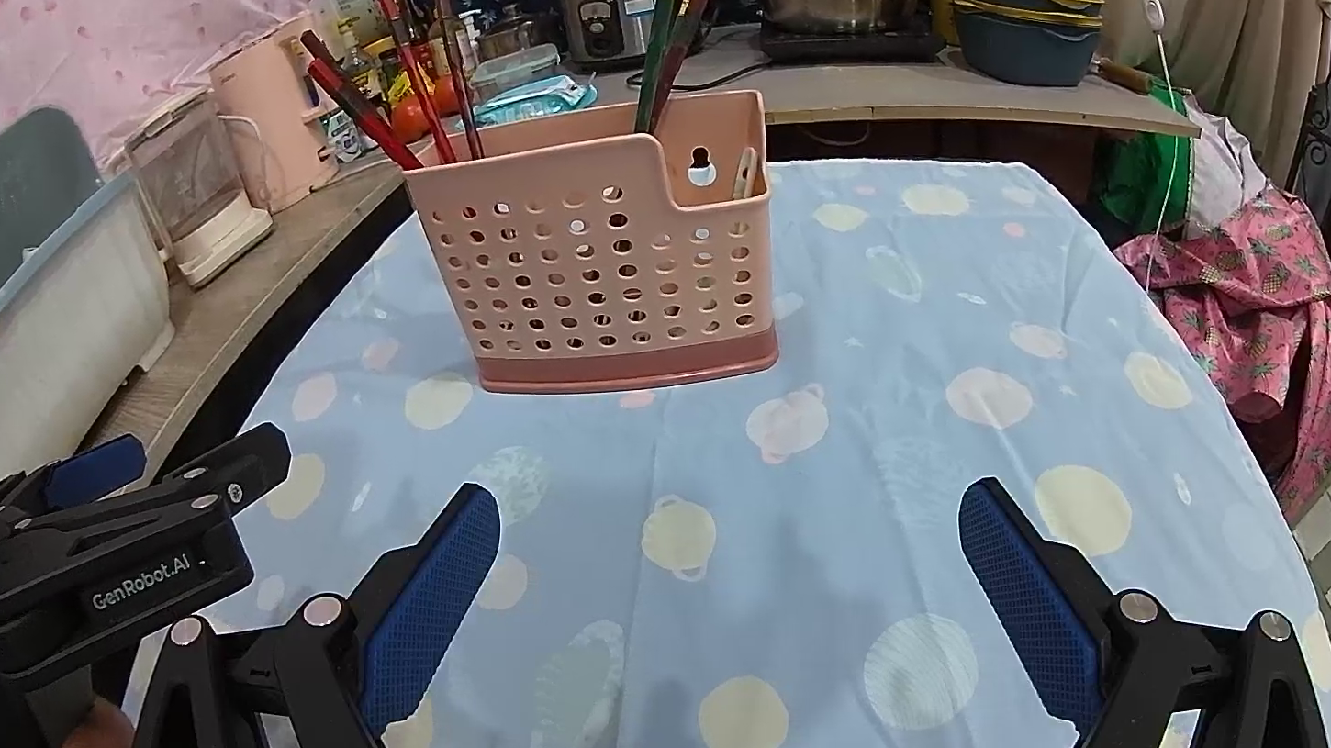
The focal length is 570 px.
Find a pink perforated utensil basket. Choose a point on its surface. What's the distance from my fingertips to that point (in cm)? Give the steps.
Where the fingertips would meet: at (734, 487), depth ≈ 12.9 cm
Pink perforated utensil basket: at (600, 258), depth ≈ 27.5 cm
Forward = object depth − fingertip depth = 27.5 − 12.9 = 14.6 cm
Right of the fingertips ≈ -6.5 cm
Down from the fingertips ≈ -7.2 cm
Straight-line distance = √(forward² + right² + down²) = √(14.6² + (-6.5)² + (-7.2)²) = 17.5 cm
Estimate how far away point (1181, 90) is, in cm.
71.4
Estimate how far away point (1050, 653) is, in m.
0.06
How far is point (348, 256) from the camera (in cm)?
52.1
